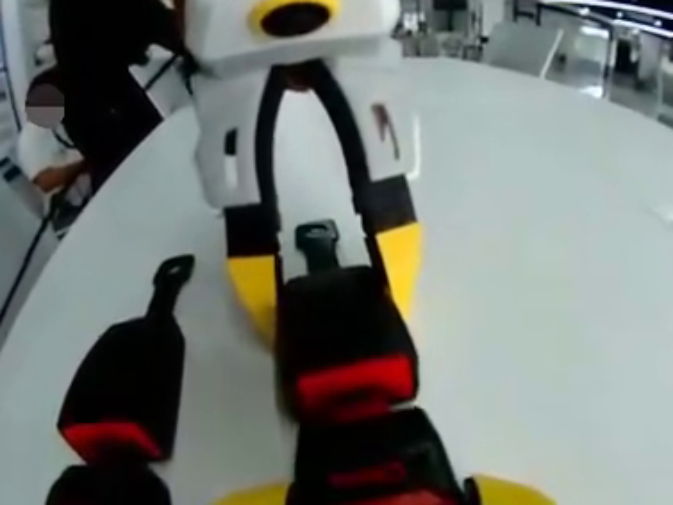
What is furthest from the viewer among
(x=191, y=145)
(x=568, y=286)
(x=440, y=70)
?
(x=440, y=70)

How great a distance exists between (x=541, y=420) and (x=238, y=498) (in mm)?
121

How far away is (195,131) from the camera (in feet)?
2.06

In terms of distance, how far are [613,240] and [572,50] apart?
566.5cm

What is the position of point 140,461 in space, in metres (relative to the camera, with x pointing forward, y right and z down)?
(0.114, -0.078, 0.076)

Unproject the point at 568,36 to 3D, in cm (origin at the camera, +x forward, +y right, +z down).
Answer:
(398.6, 312.6, -328.3)

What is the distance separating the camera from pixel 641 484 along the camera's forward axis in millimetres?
91

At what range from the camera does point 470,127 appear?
1.521ft

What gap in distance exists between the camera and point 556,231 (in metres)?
0.24

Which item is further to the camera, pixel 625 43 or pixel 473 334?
pixel 625 43

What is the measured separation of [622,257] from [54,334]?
0.41m

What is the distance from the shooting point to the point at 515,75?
96.5cm

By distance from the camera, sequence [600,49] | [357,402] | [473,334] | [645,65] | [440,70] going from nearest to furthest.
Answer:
1. [357,402]
2. [473,334]
3. [440,70]
4. [645,65]
5. [600,49]

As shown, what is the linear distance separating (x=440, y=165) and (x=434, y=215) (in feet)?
0.35

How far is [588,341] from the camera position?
0.16 meters

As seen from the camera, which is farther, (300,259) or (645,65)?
(645,65)

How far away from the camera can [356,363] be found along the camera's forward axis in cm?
12.6

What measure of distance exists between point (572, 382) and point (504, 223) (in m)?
0.14

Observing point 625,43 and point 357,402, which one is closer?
point 357,402

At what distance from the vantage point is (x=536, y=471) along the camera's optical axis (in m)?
0.11

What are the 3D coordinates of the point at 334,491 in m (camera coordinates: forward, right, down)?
(0.090, -0.002, 0.066)

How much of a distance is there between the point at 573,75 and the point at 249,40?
566.3 cm

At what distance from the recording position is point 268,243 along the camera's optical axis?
0.515 ft
